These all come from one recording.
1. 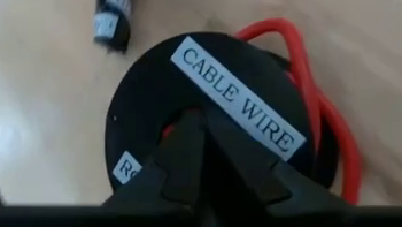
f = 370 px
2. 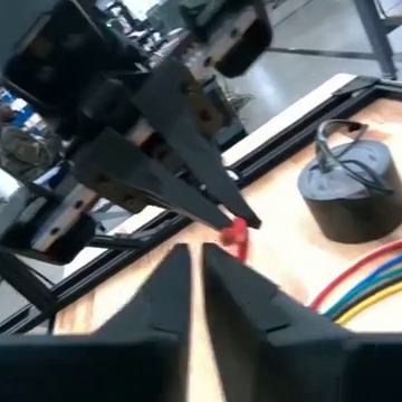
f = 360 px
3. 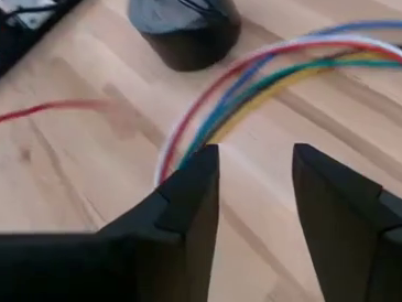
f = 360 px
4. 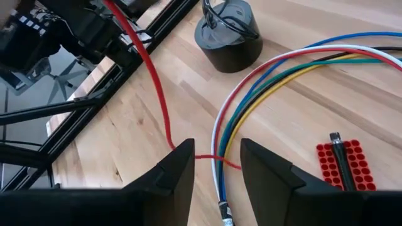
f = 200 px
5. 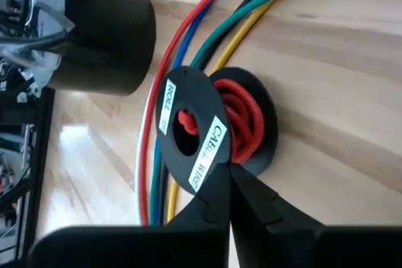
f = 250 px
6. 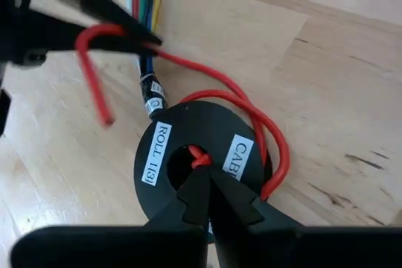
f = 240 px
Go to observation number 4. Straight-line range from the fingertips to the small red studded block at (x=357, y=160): 8 inches.
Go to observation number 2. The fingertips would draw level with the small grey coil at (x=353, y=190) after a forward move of 10 inches.
